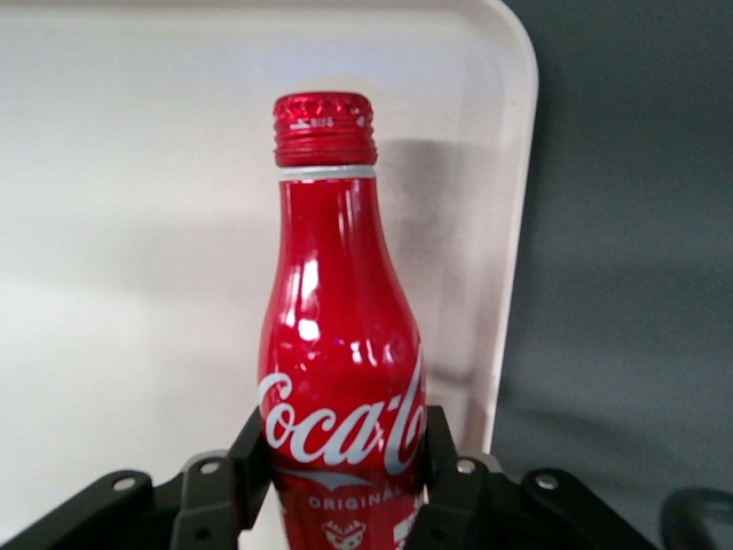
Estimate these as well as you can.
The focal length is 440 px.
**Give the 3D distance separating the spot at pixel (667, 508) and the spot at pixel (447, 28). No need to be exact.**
8 inches

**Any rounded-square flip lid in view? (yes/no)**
No

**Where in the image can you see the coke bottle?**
(340, 345)

